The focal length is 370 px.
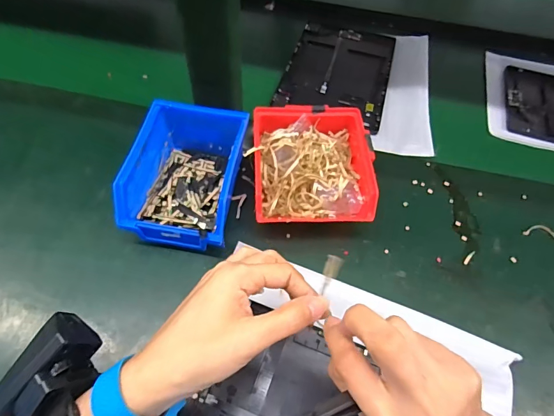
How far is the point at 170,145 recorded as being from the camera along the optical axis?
44.7 centimetres

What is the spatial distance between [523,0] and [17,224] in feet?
3.70

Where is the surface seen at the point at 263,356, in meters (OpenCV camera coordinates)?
(-0.012, 0.135, 0.336)

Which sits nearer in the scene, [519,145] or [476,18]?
[519,145]

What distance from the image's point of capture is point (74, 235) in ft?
1.29

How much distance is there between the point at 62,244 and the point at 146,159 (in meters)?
0.13

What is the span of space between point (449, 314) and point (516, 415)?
9.6 centimetres

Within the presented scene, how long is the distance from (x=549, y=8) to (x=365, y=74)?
0.66 metres

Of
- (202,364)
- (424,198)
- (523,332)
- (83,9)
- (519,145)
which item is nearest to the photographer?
(202,364)

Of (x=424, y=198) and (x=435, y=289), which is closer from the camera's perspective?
(x=435, y=289)

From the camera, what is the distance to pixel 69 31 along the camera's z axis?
0.94m

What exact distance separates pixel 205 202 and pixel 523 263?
1.155ft

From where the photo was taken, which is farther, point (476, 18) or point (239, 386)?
point (476, 18)

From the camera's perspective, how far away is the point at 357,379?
8.01 inches

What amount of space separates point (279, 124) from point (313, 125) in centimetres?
3.8

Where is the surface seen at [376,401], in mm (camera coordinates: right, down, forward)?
(53, 103, 197)

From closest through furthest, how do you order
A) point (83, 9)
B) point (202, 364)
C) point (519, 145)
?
1. point (202, 364)
2. point (519, 145)
3. point (83, 9)

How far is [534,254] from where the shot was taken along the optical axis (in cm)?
41.0

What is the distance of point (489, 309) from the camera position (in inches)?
14.54

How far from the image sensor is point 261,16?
3.270 feet

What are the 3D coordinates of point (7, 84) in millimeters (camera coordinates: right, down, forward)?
(-353, -162, 485)

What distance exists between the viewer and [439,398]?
0.19 m

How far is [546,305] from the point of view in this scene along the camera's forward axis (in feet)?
1.24
